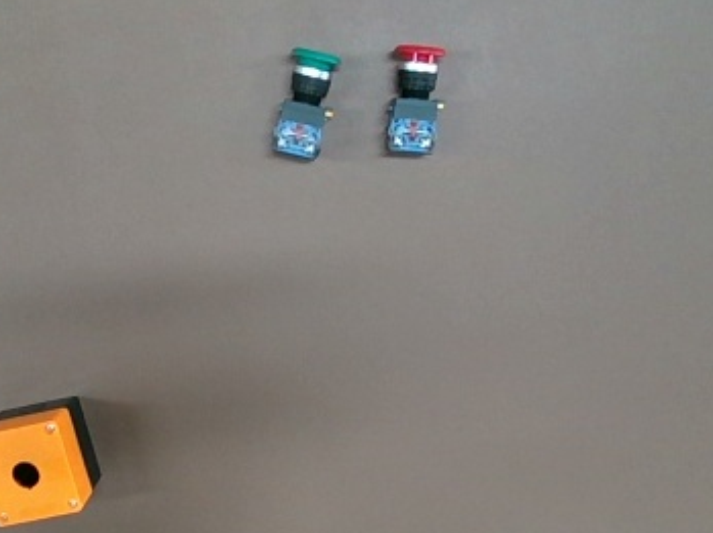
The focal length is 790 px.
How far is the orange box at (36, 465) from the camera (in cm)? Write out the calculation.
Actual span ~ 8.9 cm
Edge pixels: (20, 409), (51, 515)
Apparent span = sqrt((51 - 20)**2 + (515 - 409)**2) = 110 px
Distance = focal length * actual span / apparent span = 790 * 8.9 / 110 = 63.9 cm
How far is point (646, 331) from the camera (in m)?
0.653
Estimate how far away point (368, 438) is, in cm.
67.6
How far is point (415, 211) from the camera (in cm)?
63.2
